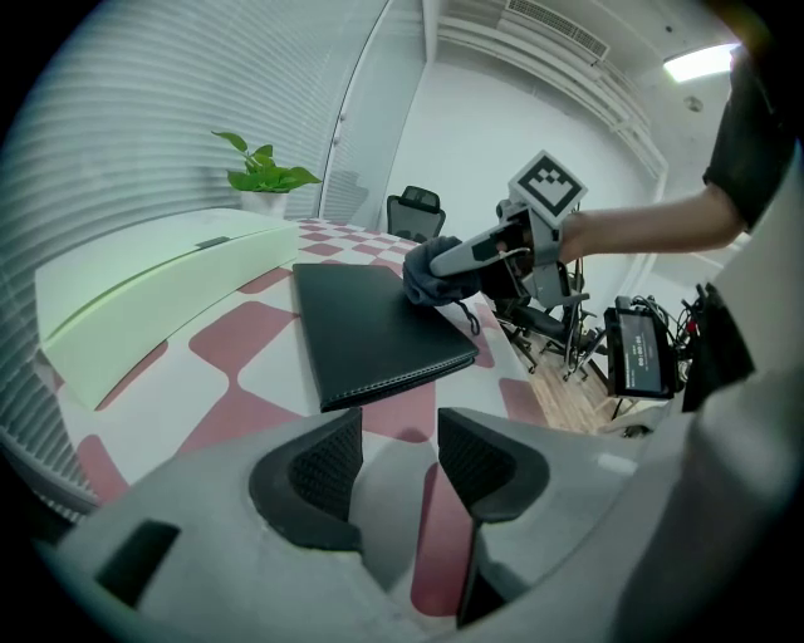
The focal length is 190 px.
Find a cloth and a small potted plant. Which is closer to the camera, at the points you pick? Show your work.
Cloth: at (425, 289), depth ≈ 21.0 cm
Small potted plant: at (264, 186), depth ≈ 27.1 cm
Depths: 21.0 < 27.1
Closer: cloth
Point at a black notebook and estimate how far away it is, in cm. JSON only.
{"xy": [374, 344], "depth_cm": 15.3}
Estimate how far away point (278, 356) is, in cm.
13.0
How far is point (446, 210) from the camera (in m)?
1.811
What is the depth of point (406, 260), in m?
0.230
